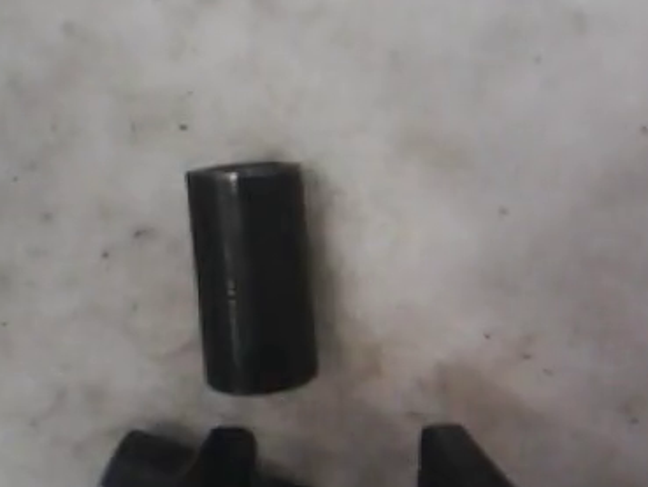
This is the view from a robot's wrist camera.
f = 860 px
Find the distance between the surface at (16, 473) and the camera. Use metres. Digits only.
0.151

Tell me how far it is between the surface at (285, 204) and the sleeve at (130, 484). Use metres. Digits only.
0.050

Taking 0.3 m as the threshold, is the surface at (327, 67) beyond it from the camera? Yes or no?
no

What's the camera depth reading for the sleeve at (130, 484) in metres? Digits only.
0.133

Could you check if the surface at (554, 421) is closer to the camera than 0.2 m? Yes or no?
yes

